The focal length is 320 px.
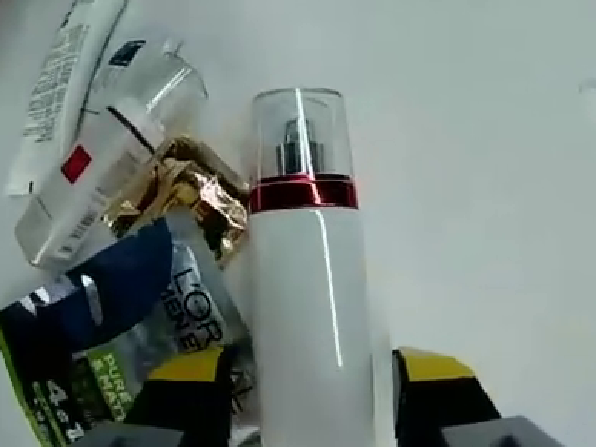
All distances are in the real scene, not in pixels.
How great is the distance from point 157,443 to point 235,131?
5.21 inches

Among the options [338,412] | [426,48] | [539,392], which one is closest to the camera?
[338,412]

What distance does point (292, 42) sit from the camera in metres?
0.16

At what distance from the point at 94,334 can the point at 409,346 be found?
14.2 cm

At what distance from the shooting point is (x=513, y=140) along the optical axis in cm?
14.6

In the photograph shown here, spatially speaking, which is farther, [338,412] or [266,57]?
[266,57]

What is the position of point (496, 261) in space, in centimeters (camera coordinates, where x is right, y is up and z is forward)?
(9.3, -1.9, 13.1)

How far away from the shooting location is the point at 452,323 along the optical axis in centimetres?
12.6

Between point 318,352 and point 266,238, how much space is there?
1.54 inches

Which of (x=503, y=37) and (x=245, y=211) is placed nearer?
(x=245, y=211)

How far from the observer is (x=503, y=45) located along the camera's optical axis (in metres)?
0.16

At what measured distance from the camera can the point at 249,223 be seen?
0.11m

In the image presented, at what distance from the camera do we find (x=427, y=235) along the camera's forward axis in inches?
5.33

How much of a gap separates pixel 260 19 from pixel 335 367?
18.7 cm

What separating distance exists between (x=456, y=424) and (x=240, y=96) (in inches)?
6.39

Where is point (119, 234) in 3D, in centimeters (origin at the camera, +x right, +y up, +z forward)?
(-8.5, -0.6, 13.7)

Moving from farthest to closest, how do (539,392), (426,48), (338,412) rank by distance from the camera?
(426,48) → (539,392) → (338,412)

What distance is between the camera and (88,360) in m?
0.12

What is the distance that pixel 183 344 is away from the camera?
0.410 ft

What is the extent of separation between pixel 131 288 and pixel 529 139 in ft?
0.72

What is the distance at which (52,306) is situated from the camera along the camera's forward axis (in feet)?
0.42

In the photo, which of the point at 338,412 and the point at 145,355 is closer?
the point at 338,412

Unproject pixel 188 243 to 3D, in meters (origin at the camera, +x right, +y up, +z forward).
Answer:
(-0.047, -0.009, 0.134)
